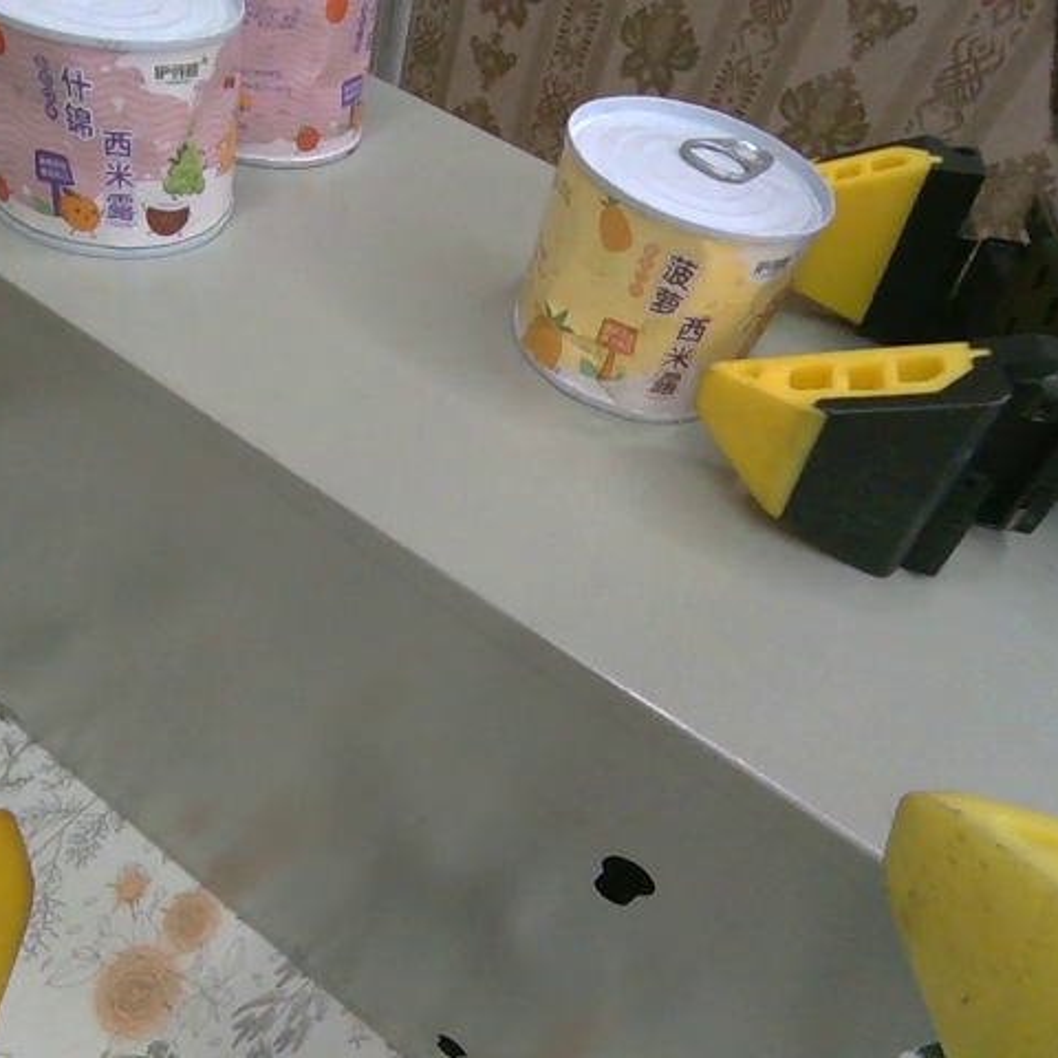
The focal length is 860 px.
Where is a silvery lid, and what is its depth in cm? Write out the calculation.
Location: (704, 170)
Edges: (570, 125), (831, 212)
Apparent span = sqrt((831 - 570)^2 + (212 - 125)^2) = 275 px
True span ≈ 7.2 cm
Distance from the camera = focal length * true span / apparent span = 860 * 7.2 / 275 = 22.5 cm
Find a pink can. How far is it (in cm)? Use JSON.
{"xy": [307, 49], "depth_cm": 28.0}
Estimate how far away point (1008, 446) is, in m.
0.204
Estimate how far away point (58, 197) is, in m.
0.238
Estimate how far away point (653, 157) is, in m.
0.225
